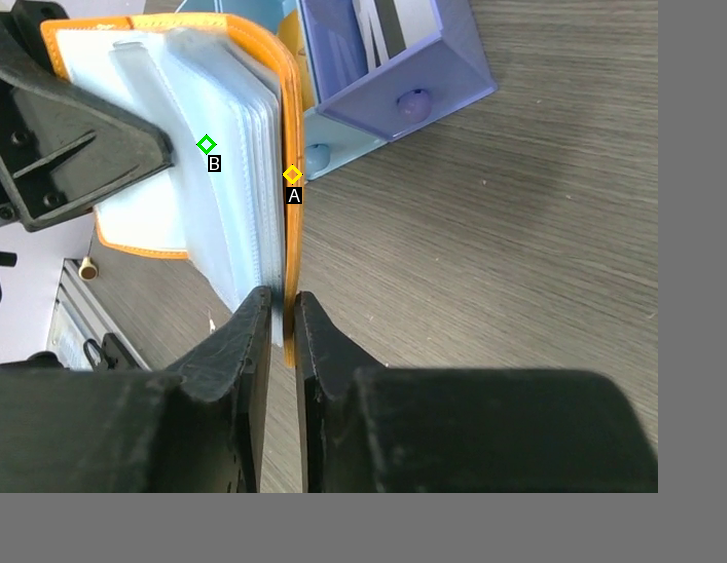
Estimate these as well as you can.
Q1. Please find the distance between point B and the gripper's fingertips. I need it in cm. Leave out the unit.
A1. 5.6

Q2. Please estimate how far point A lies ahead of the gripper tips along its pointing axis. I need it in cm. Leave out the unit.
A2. 1.9

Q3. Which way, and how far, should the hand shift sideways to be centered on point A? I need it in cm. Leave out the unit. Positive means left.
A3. -0.4

